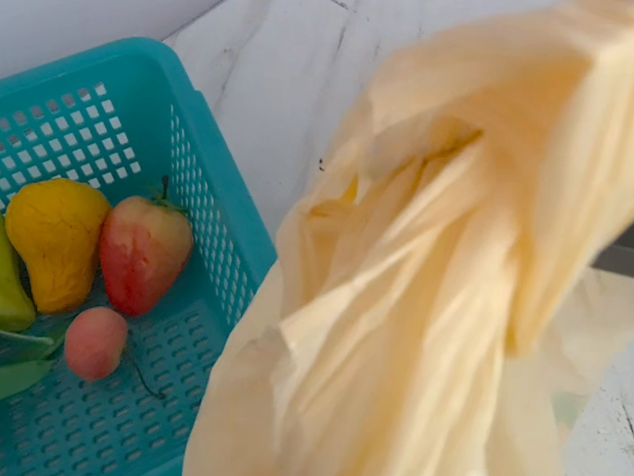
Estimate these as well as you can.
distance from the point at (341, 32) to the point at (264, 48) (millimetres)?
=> 74
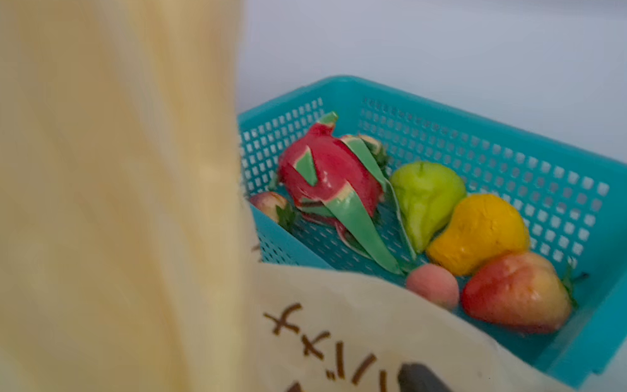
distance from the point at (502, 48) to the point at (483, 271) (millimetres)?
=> 228
